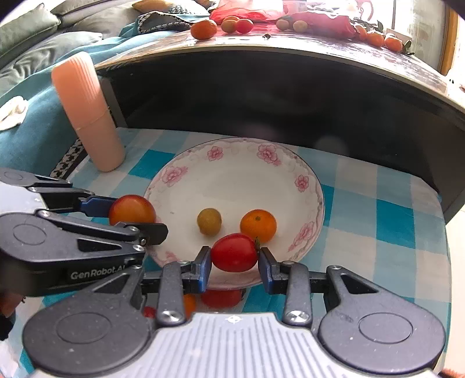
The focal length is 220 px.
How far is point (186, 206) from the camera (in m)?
0.240
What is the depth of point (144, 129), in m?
0.367
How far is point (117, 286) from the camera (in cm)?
7.6
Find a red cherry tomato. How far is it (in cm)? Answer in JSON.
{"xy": [131, 208], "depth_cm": 16.3}
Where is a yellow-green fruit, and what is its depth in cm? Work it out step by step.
Pixel: (209, 218)
Edges: (209, 208), (209, 235)
Apparent size = 235 - 208 = 27 px
Actual size ≈ 2.7 cm
Distance from the camera = focal length · actual size / apparent size = 220 · 2.7 / 27 = 22.0 cm
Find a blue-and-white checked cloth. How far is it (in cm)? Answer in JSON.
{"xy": [385, 227], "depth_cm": 19.9}
